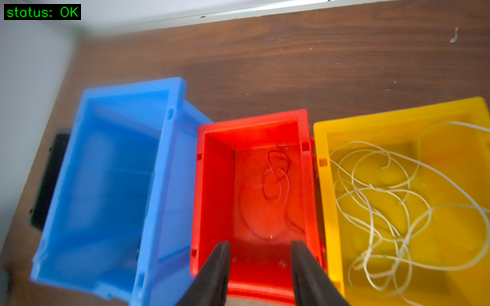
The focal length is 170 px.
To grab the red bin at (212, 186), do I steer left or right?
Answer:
left
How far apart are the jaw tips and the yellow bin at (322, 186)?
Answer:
3.3 inches
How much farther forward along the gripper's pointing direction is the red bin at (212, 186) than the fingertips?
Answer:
3.9 inches
